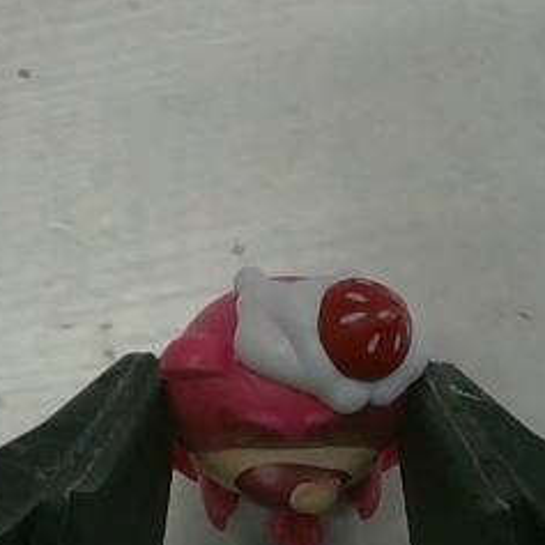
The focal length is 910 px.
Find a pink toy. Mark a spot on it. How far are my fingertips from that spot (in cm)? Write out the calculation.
Where the fingertips would meet: at (274, 341), depth ≈ 14.9 cm
Pink toy: at (293, 373), depth ≈ 12.0 cm
Ahead = object depth - fingertip depth = 12.0 - 14.9 = -2.9 cm
Right of the fingertips ≈ 0.3 cm
Down from the fingertips ≈ 0.1 cm
Total distance = sqrt(ahead^2 + right^2 + down^2) = sqrt((-2.9)^2 + 0.3^2 + 0.1^2) = 2.9 cm
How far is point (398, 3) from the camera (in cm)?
19.6
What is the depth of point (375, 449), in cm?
13.1
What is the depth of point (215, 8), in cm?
19.7
